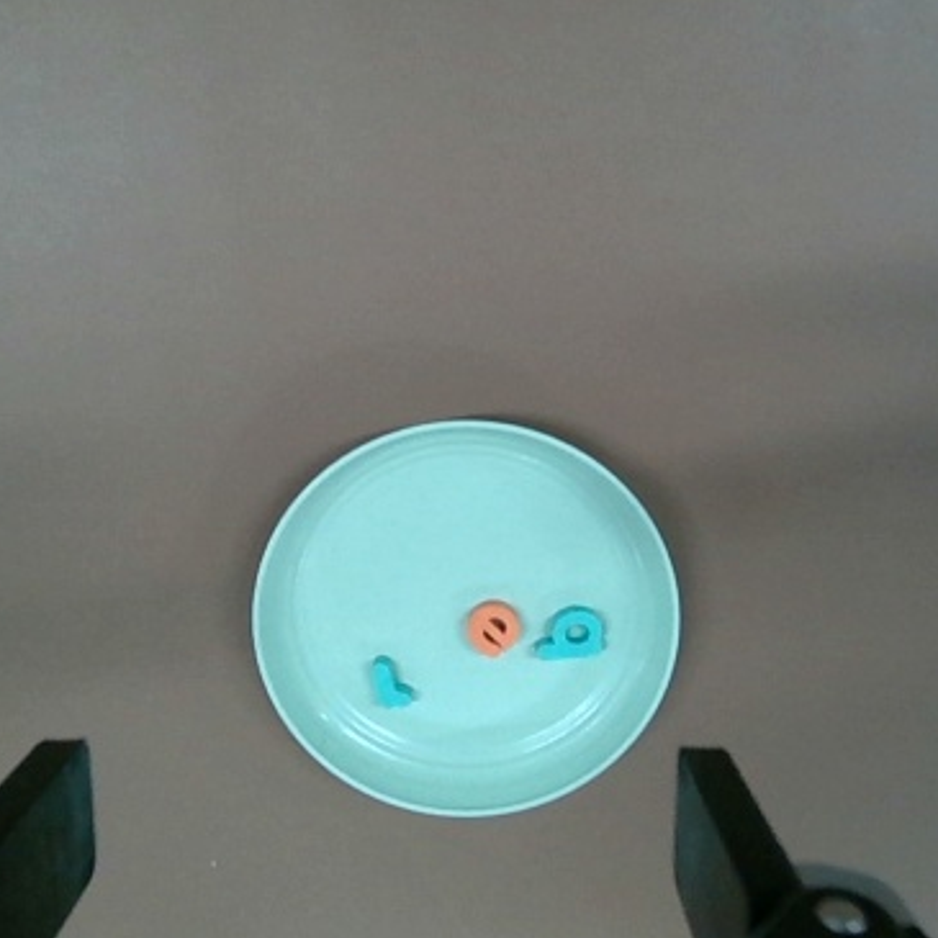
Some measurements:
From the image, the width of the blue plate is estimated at 0.197 meters.
